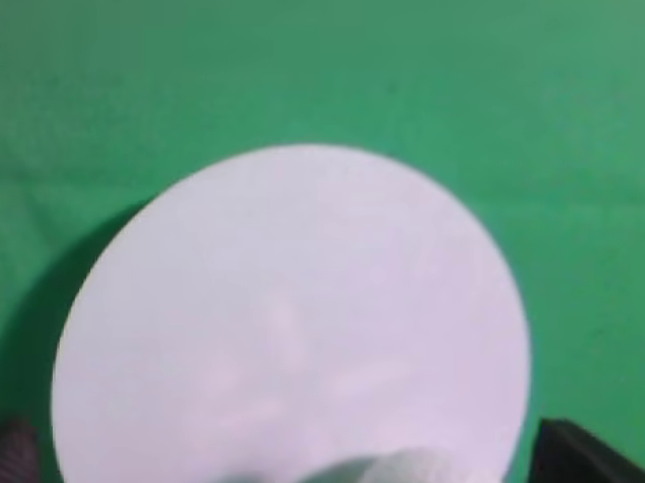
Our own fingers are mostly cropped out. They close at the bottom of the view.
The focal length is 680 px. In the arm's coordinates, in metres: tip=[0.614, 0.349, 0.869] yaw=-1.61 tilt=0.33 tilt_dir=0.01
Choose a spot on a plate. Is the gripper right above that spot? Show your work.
Plate: at (275, 331)
Spot straight below the gripper: (288, 413)
Offset right in the image ≈ -0.004 m
Offset up in the image ≈ 0.021 m
Image right, in the arm's axes = (cos(yaw), sin(yaw)) = (cos(-1.61), sin(-1.61)) = (-0.039, -0.999)
Image up, in the arm's axes = (-sin(yaw), cos(yaw)) = (0.999, -0.039)
Move = offset right * image right + offset up * image up = -0.004 * (-0.039, -0.999) + 0.021 * (0.999, -0.039) = (0.021, 0.003) m
Goal = tip + move = (0.614, 0.349) + (0.021, 0.003) = (0.635, 0.352) m
Length of the move = sqrt(0.021^2 + 0.003^2) = 0.021 m
Lined up (within 0.02 m)? 0.021 >= 0.02, so no
